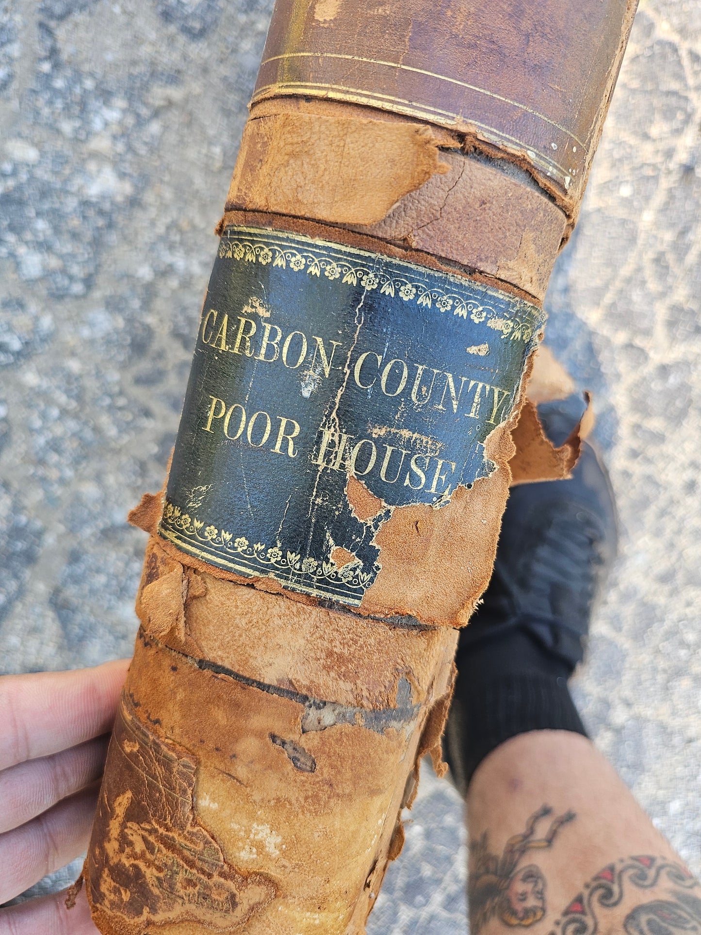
Input: If I'm looking through this camera, how far away is the black shoe seen at (x=534, y=609), in centimeters?
Output: 50.7 centimetres or so.
Input: If I'm looking through this camera, how far away is the surface at (x=224, y=314), in centimeters?
Output: 30.1 centimetres or so.
Input: If I'm looking through this camera, how far away is the surface at (x=584, y=383), in centimeters?
Output: 50.1 centimetres or so.
Input: If I'm looking through this camera, how far away is the surface at (x=307, y=522), in centimeters?
Output: 29.4 centimetres or so.
Input: If I'm looking through this camera, how far away is the surface at (x=307, y=759), in centimeters?
Output: 30.0 centimetres or so.
